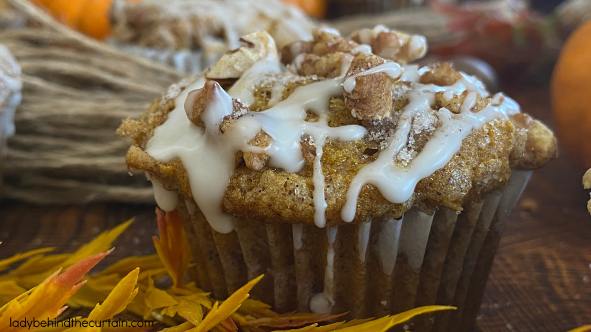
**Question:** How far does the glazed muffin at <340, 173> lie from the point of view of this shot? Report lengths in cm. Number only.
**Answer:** 11.2

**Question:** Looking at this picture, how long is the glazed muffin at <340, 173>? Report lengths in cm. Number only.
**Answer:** 7.0

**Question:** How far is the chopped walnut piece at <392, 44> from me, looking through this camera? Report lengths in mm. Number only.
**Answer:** 130

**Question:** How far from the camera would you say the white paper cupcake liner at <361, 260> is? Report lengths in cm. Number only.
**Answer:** 12.0

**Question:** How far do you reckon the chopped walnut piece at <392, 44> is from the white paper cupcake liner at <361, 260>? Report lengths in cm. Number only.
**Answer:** 4.2

